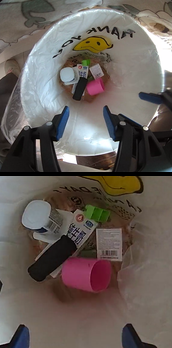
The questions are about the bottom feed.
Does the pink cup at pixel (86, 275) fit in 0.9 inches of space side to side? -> Nope.
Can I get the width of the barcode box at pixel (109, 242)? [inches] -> 1.7 inches.
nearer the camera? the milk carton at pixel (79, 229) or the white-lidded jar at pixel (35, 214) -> The white-lidded jar.
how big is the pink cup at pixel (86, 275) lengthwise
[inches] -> 3.1 inches.
